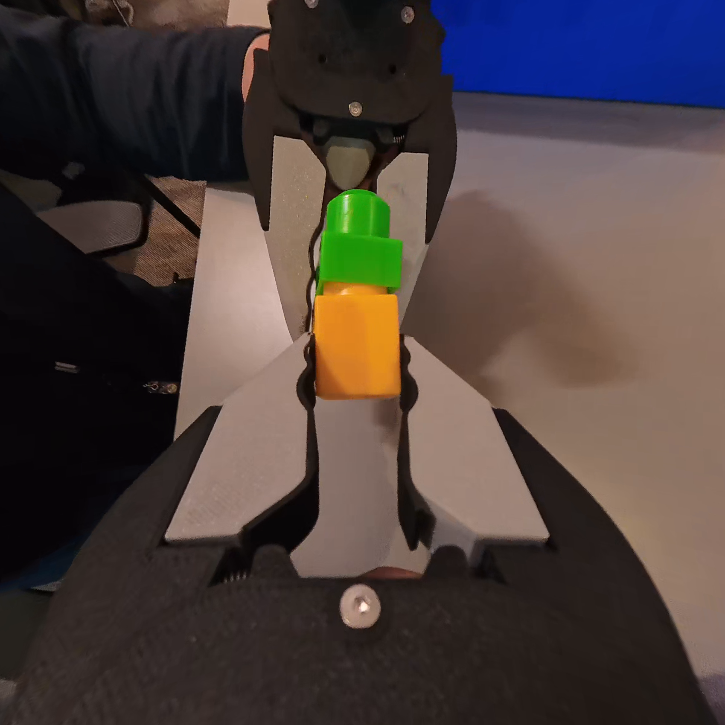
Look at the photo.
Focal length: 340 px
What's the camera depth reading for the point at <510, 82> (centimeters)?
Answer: Around 26.3 cm.
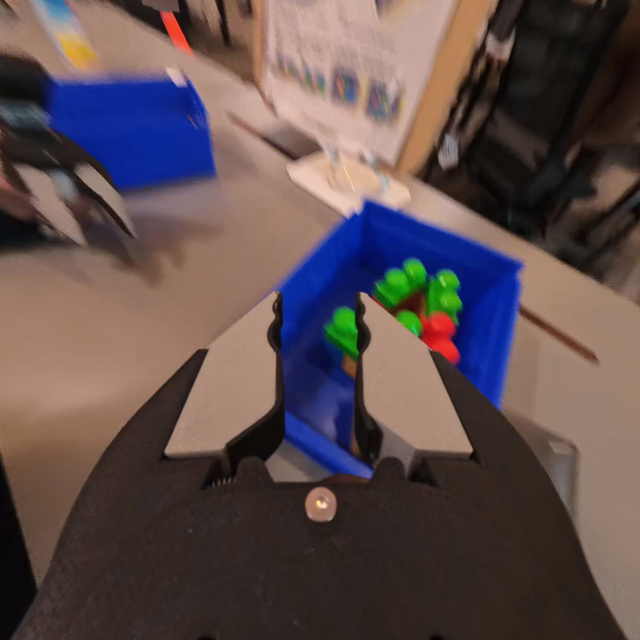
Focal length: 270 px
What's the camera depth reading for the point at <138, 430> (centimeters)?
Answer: Around 6.7 cm.
